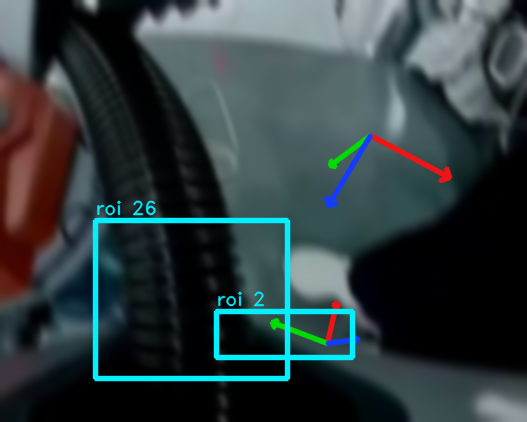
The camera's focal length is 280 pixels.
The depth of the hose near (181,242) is 7.6 cm.
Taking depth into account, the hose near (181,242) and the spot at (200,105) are 77.8 cm apart.
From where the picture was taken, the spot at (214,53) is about 87.4 cm away.
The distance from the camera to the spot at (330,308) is 59.8 cm.
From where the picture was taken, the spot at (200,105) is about 77.1 cm away.
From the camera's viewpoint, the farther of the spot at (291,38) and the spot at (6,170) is the spot at (291,38).
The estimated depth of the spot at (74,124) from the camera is 27.1 cm.
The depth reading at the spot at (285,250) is 63.2 cm.
